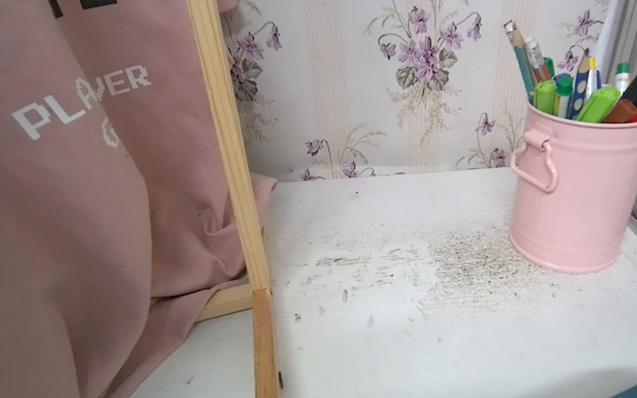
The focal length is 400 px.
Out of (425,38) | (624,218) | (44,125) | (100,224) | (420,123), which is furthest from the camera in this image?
(420,123)

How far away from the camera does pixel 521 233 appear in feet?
1.024

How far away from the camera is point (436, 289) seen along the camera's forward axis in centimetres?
29.9

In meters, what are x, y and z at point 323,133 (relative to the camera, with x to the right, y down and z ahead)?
(0.012, -0.073, 0.509)

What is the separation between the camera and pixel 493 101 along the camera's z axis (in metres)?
0.469

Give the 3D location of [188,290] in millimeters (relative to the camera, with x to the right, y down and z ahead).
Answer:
(-91, 64, 307)

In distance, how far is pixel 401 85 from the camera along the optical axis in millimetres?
479

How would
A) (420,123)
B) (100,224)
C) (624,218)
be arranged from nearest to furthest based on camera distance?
(100,224) < (624,218) < (420,123)

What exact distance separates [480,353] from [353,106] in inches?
12.82

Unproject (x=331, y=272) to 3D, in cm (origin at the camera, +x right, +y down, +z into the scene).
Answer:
(1.4, 5.9, 33.5)

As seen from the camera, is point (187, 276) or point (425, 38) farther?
point (425, 38)

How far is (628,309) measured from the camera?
249 mm

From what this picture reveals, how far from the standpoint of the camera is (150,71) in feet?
0.987

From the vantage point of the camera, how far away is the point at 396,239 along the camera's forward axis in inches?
14.27

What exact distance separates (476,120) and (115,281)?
1.346ft

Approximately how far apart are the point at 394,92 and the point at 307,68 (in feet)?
0.341

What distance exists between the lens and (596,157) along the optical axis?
0.251 m

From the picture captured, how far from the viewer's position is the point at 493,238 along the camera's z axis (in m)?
0.343

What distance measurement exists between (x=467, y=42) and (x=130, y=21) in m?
0.333

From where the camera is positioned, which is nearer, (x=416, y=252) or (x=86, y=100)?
(x=86, y=100)

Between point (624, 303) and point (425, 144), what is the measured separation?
0.294 m

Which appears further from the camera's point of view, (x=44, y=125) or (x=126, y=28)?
(x=126, y=28)

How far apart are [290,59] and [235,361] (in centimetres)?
32.3
